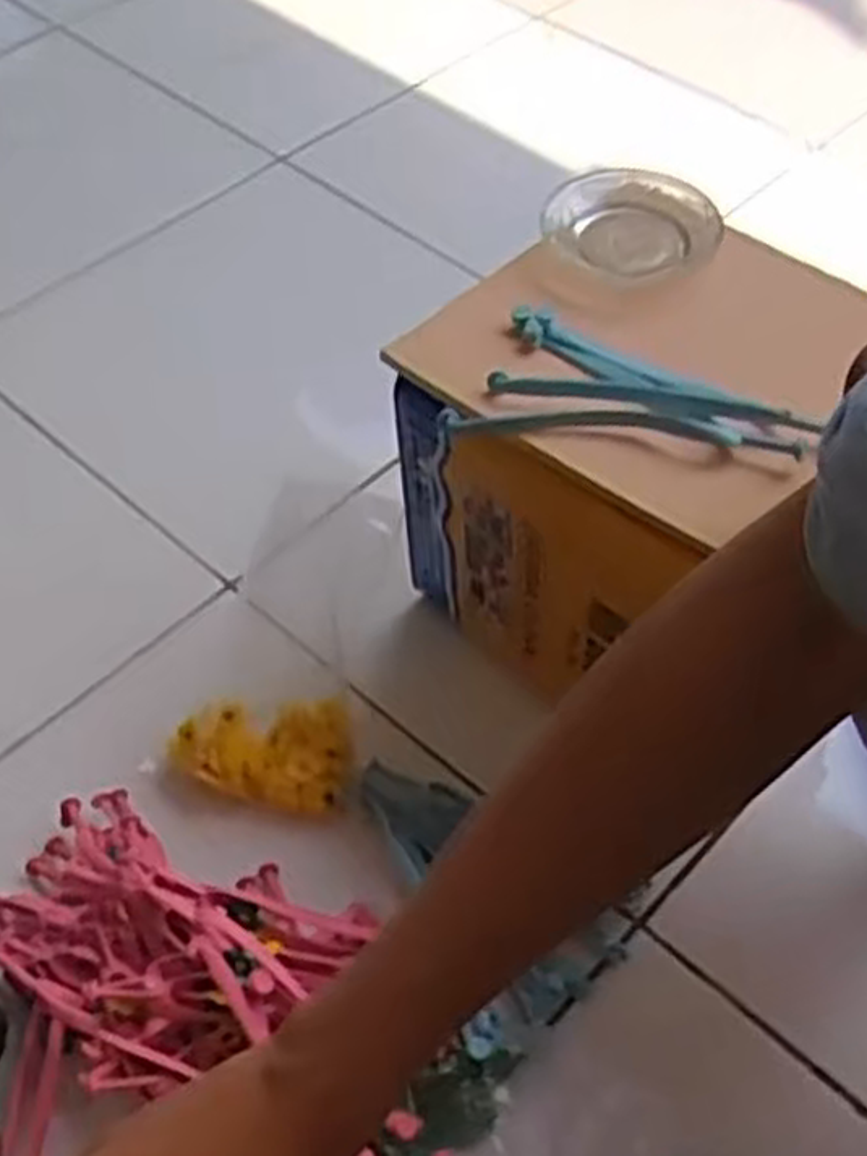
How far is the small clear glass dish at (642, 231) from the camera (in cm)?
78.3
